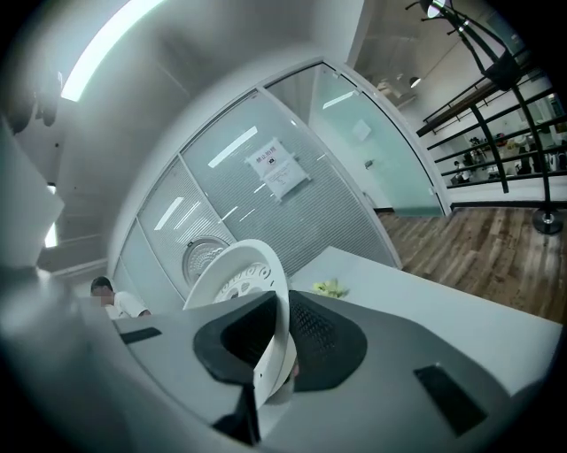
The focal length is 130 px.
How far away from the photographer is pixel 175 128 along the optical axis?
1.124 meters

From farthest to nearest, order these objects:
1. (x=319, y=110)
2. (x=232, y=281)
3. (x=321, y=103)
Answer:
(x=319, y=110)
(x=321, y=103)
(x=232, y=281)

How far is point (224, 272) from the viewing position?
188mm

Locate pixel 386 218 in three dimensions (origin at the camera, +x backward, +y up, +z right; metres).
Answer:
(-2.030, 0.106, 1.857)

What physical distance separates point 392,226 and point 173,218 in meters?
2.928

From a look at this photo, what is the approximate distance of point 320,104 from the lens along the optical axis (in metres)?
1.540

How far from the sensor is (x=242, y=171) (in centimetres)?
111.1

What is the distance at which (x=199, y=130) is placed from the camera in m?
1.089

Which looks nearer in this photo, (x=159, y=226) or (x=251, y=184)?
(x=251, y=184)

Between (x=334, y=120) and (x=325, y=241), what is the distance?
1.817 metres

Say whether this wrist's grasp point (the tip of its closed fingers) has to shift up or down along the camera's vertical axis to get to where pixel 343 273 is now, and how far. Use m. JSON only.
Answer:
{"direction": "down", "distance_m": 0.150}

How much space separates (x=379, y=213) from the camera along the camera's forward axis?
2370 millimetres

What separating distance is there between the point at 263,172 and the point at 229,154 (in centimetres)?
39.7

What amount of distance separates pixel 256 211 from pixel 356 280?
92.0 cm

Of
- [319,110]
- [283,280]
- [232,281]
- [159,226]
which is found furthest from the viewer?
[319,110]

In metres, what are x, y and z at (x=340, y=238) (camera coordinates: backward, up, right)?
(-1.092, -0.117, 0.500)

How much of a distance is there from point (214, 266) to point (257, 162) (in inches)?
42.74

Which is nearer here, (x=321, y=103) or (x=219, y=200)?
(x=219, y=200)

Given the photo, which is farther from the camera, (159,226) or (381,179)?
(381,179)

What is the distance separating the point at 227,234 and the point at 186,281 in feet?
2.422

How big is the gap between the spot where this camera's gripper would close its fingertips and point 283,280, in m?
0.011

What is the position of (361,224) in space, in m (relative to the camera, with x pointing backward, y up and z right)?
(-1.069, 0.005, 0.685)

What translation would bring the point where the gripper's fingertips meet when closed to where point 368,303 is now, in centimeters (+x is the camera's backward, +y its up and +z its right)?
(-19.0, -16.4, 24.4)

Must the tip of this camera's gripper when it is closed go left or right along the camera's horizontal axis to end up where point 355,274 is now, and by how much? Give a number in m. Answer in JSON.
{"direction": "right", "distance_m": 0.280}

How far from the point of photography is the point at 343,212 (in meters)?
1.075

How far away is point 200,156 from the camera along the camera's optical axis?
3.722 feet

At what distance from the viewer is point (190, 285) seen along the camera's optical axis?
17.75 inches
